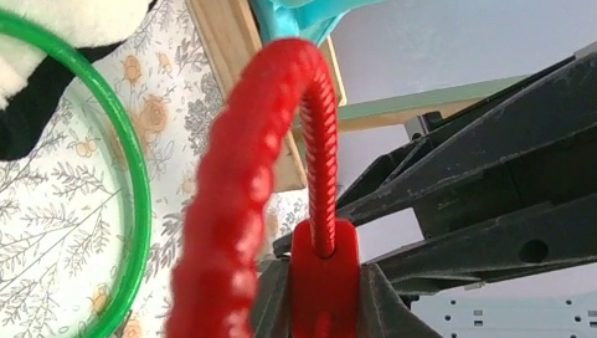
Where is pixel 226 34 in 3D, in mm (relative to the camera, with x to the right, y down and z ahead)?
(-65, -123, 503)

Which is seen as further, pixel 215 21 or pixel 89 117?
pixel 215 21

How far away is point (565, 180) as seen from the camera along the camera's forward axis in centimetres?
17.5

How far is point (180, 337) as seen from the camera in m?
0.053

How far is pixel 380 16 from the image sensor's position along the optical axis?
75.1cm

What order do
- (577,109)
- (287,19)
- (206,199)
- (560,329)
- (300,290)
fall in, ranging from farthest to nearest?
(287,19)
(560,329)
(577,109)
(300,290)
(206,199)

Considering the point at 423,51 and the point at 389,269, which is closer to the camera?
the point at 389,269

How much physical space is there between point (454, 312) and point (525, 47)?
1.282 feet

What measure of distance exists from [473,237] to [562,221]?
2.9cm

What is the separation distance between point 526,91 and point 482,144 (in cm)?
2.2

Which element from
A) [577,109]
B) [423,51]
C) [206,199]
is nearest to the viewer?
[206,199]

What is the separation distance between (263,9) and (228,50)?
54 millimetres

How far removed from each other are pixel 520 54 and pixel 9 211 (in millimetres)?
647

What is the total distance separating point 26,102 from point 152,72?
15.8 centimetres

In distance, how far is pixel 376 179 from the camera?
22.2cm

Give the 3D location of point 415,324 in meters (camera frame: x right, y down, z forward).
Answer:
(0.021, 0.028, 0.093)

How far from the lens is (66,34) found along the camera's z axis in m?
0.320

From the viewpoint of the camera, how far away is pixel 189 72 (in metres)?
0.490

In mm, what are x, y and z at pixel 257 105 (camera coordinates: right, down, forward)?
(-5, -7, 61)

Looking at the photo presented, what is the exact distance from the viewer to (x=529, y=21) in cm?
70.0

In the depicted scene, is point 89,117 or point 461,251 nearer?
point 461,251

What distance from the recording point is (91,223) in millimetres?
356

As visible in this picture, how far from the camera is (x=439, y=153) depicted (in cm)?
17.7
